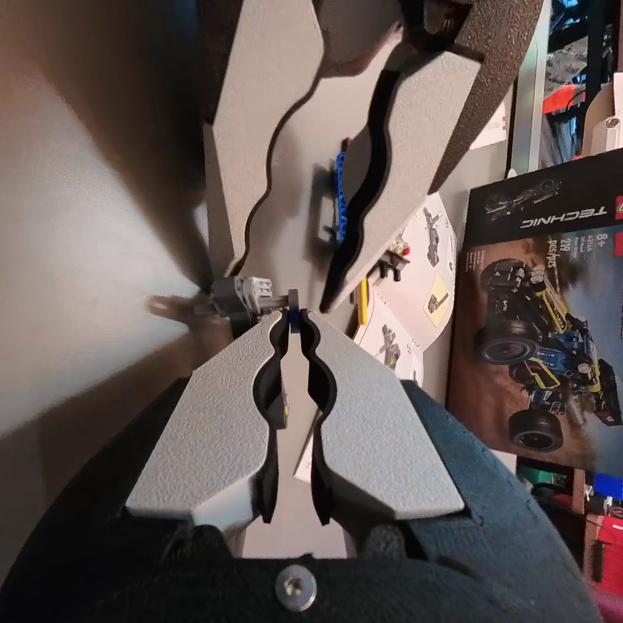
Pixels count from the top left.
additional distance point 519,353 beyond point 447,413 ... 22.7 cm.
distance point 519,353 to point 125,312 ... 31.1 cm.
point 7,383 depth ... 9.9 cm.
